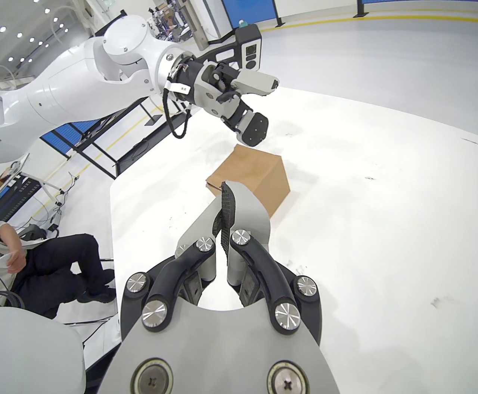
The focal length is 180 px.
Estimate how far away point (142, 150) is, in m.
1.577
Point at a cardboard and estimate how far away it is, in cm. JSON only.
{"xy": [261, 171], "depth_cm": 23.6}
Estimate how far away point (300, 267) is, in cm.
22.5
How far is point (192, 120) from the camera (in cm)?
61.2
